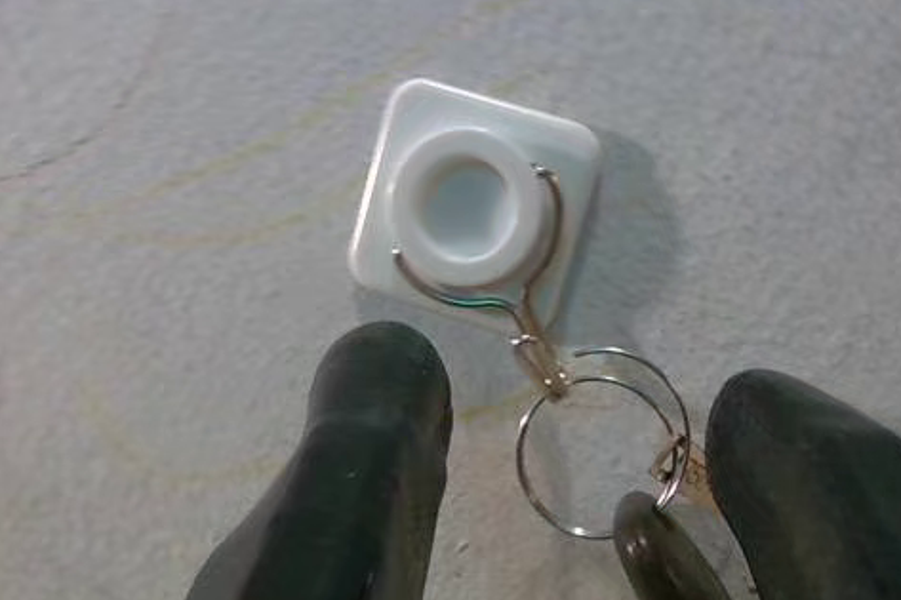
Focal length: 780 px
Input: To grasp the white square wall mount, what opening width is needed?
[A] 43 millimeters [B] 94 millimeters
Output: A
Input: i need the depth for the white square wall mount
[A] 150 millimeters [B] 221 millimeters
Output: A
